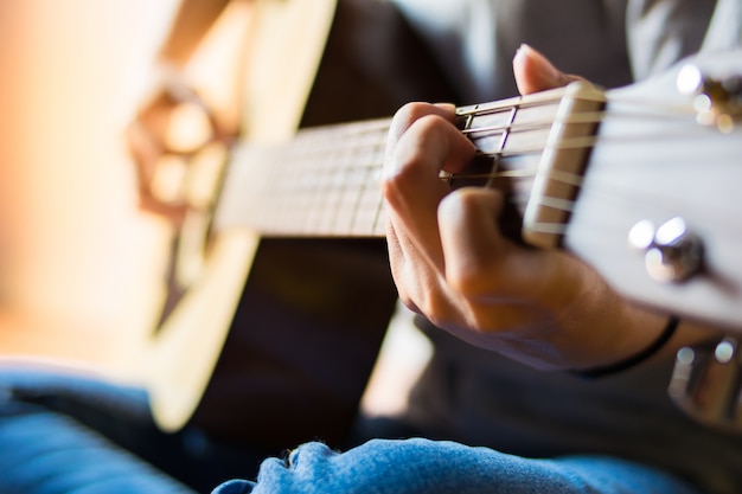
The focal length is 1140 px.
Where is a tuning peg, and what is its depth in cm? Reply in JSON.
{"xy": [667, 249], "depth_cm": 31.0}
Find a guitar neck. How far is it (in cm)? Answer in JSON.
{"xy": [353, 169], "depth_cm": 46.3}
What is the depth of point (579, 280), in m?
0.335
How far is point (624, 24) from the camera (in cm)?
49.7
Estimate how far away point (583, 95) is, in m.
0.342
